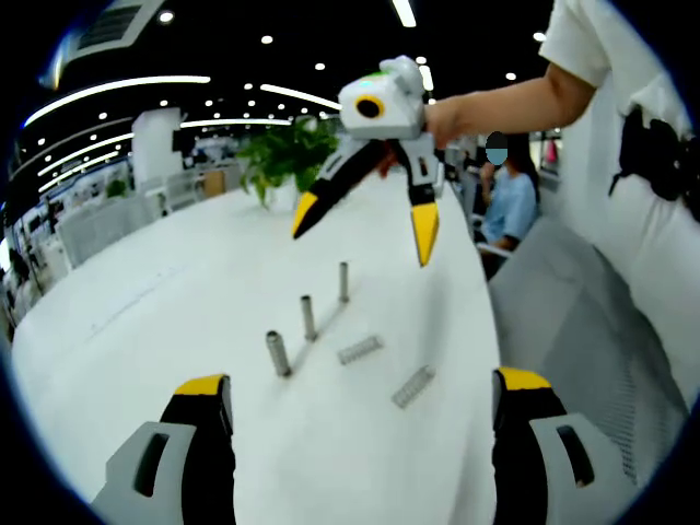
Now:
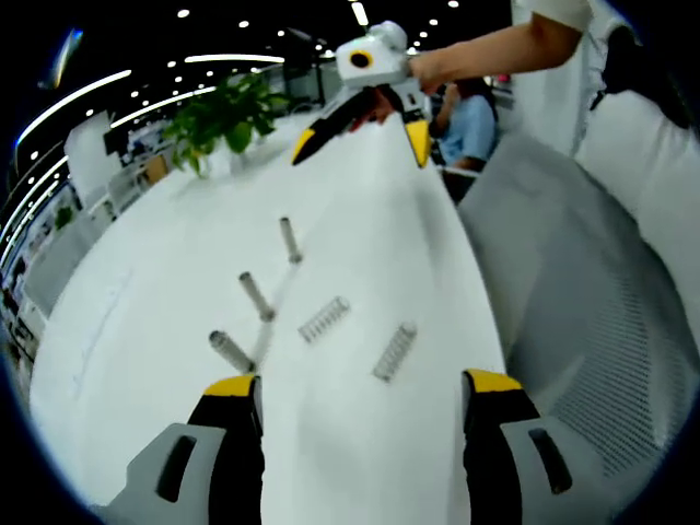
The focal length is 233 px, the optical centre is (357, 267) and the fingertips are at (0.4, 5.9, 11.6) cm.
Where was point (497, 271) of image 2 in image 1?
[515, 353]
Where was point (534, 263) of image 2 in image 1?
[547, 340]
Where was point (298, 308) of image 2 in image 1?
[339, 337]
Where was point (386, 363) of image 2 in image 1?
[404, 394]
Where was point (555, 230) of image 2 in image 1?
[569, 308]
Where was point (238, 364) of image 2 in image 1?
[279, 368]
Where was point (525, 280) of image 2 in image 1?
[536, 356]
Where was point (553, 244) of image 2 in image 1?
[564, 319]
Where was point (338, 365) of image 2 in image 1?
[365, 388]
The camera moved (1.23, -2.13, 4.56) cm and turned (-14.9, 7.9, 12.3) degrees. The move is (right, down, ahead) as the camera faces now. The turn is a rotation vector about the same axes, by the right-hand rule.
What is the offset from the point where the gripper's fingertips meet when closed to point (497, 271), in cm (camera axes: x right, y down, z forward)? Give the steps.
Match in image 1: (515, 353)
Lens distortion: too large to triangulate
Depth ~ 24.3 cm
Right of the camera ~ 16.7 cm
Down from the camera ~ 0.5 cm
From the fingertips = (right, down, depth) - fingertips = (16.7, 0.5, 24.3) - (0.4, 5.9, 11.6) = (16.3, -5.4, 12.7) cm
Between the fingers? no
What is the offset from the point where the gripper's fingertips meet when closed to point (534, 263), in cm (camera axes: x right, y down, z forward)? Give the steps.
Match in image 1: (547, 340)
Lens distortion: too large to triangulate
Depth ~ 20.0 cm
Right of the camera ~ 19.2 cm
Down from the camera ~ -0.5 cm
From the fingertips = (right, down, depth) - fingertips = (19.2, -0.5, 20.0) - (0.4, 5.9, 11.6) = (18.8, -6.4, 8.4) cm
Between the fingers? no
